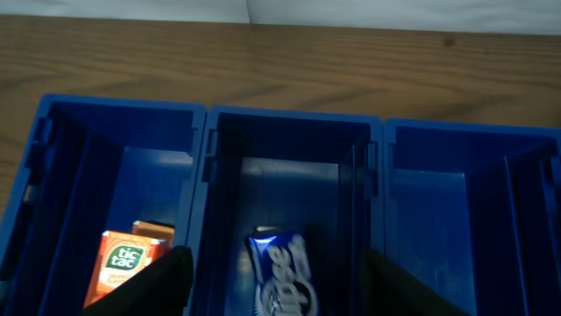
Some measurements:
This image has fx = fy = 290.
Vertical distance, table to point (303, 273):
4.9cm
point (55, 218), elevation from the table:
6.6cm
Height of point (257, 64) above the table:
0.0cm
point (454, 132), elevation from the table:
7.9cm
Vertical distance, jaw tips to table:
13.0cm
